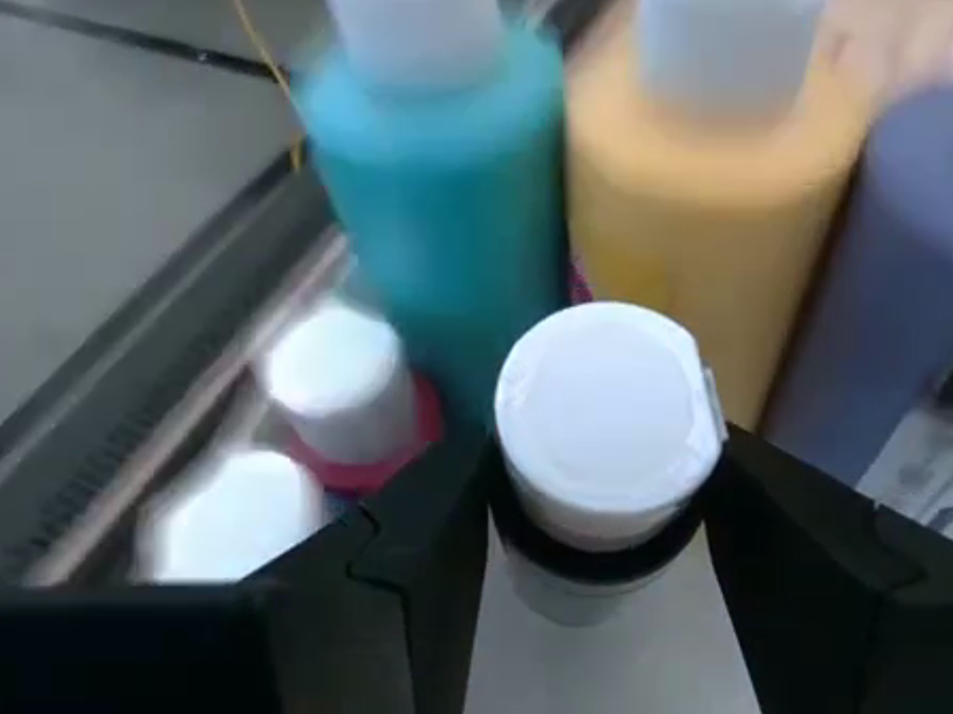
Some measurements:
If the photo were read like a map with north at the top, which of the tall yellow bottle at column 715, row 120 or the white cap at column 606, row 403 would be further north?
The tall yellow bottle.
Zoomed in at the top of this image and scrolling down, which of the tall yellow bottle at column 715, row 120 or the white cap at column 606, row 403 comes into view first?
The tall yellow bottle.
